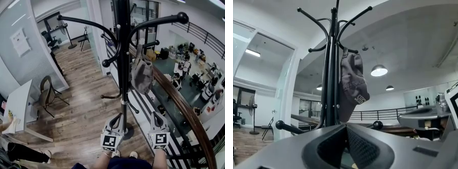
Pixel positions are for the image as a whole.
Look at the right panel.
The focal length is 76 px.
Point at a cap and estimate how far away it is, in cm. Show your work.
Position in the image: (351, 84)
Opposite edges: (340, 84), (367, 85)
Size in pixels = sqrt((367 - 340)^2 + (85 - 84)^2) = 27 px
Actual size: about 8.6 cm
Distance from the camera = focal length * actual size / size in pixels = 76 * 8.6 / 27 = 24.2 cm
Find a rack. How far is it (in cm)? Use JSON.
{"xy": [331, 65], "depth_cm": 24.7}
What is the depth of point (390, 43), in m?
2.392
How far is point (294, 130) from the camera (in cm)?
15.5
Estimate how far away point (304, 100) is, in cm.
468.2
